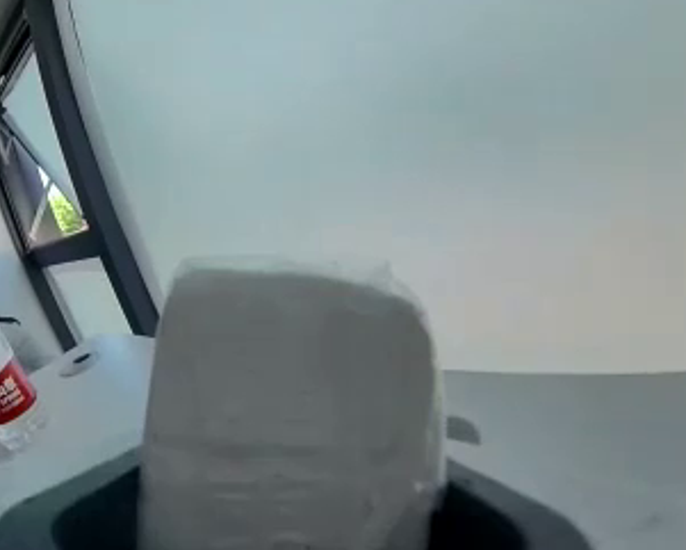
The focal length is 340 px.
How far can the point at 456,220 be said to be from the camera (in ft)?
1.90

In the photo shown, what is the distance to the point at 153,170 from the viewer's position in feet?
2.55

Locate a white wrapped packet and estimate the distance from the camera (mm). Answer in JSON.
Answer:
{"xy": [288, 478], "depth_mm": 69}

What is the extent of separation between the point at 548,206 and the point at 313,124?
1.379 ft

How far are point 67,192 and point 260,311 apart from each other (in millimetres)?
1724

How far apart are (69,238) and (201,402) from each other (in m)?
1.33

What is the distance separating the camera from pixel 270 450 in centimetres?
7.0

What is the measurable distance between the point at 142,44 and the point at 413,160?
693 millimetres

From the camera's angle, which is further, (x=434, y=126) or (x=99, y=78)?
(x=99, y=78)

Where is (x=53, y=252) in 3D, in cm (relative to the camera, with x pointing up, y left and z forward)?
(8.6, 116.4, 110.6)

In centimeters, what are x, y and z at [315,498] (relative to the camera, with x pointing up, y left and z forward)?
(-4.9, 0.5, 6.9)

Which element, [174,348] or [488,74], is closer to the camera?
[174,348]

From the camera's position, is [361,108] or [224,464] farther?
[361,108]

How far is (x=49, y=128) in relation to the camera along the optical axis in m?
1.02

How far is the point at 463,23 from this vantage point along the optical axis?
0.45m

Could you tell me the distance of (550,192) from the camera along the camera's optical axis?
50.5 cm

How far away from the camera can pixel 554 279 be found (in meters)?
0.56

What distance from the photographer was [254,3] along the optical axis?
0.53 meters
